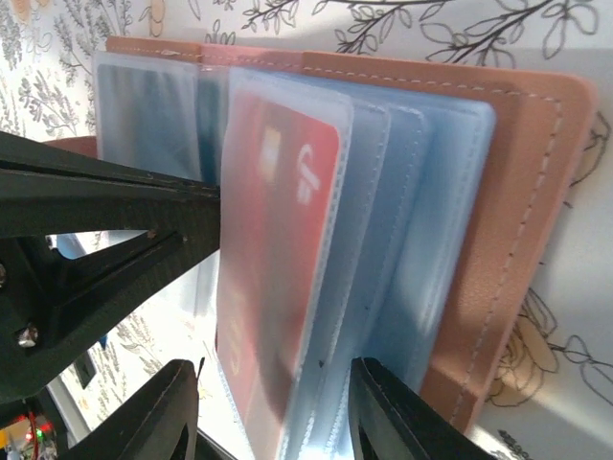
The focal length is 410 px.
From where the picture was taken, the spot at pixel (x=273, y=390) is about 0.099 meters away.
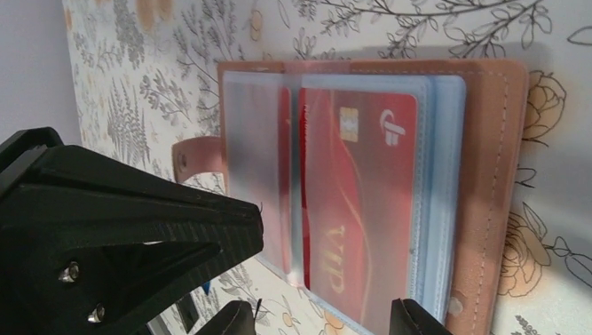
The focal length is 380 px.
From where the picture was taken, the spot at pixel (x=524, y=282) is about 0.098 meters away.
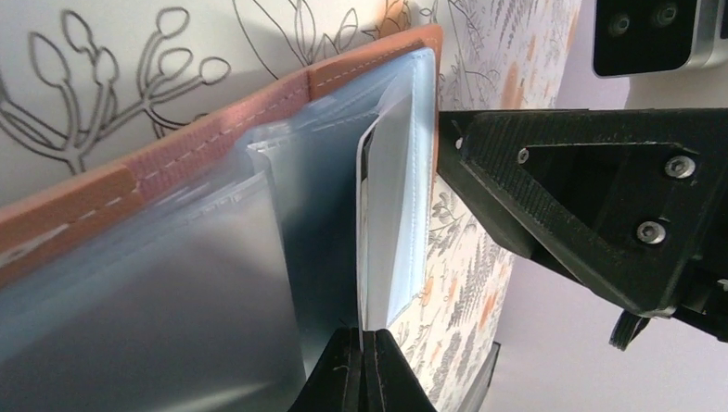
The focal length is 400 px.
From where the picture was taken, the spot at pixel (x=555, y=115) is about 0.117 meters away.
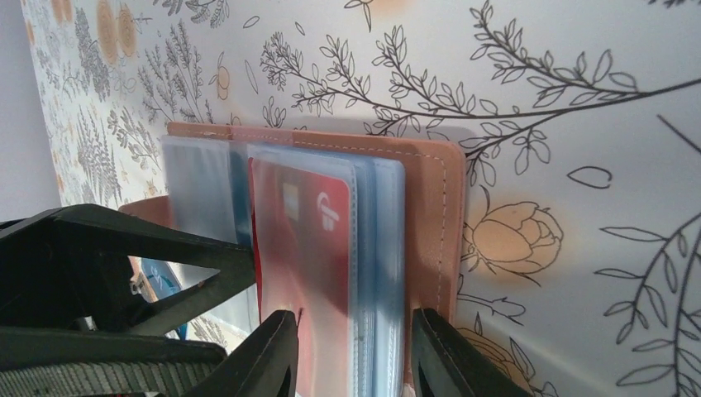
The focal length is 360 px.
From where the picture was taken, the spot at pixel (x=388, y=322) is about 0.095 meters away.
